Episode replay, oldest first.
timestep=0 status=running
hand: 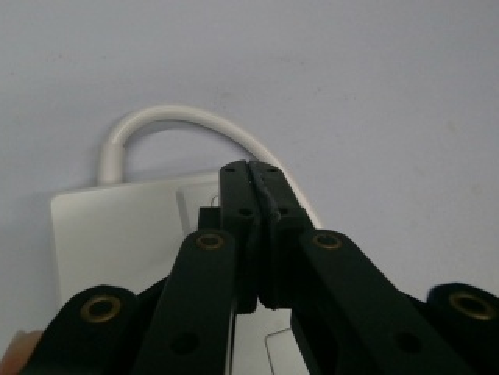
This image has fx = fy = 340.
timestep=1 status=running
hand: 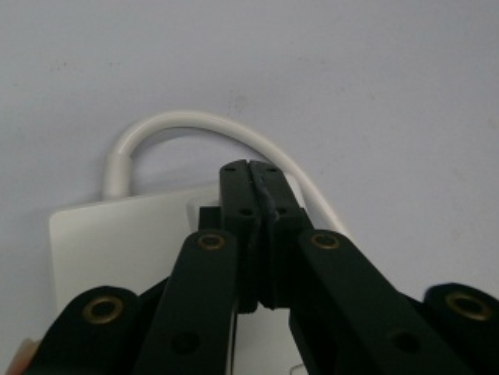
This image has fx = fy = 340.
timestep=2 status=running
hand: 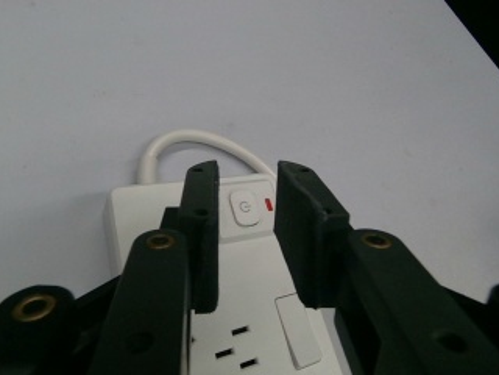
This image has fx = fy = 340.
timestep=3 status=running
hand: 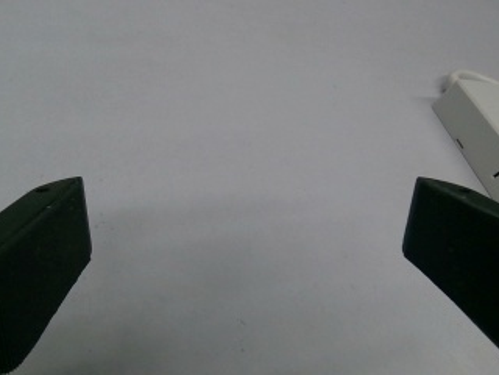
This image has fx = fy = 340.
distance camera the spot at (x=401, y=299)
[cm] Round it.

15

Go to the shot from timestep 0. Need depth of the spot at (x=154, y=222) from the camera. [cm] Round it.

12

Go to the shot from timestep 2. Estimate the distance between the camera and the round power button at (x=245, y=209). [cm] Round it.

16

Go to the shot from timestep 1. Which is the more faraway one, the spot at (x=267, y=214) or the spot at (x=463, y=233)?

spot at (x=463, y=233)

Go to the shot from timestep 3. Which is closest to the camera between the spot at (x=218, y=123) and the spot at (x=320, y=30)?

spot at (x=218, y=123)

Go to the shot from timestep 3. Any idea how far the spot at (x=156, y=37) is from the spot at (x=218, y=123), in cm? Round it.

8

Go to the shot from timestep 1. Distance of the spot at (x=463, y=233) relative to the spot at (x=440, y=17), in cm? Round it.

14

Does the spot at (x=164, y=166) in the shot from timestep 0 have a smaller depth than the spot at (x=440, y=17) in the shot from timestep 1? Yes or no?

Yes

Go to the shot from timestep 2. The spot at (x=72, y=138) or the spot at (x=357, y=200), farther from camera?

spot at (x=357, y=200)

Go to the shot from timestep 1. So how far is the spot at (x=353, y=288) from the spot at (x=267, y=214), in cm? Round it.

3

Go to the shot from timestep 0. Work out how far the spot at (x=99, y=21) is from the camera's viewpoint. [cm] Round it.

16

